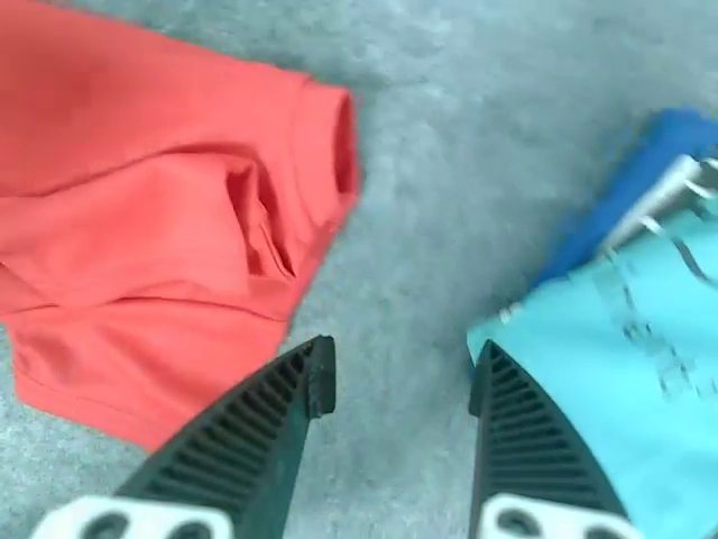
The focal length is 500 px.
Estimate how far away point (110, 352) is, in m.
0.25
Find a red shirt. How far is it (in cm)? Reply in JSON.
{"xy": [181, 179], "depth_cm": 21.7}
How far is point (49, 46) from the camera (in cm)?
21.7
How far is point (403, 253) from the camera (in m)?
0.26
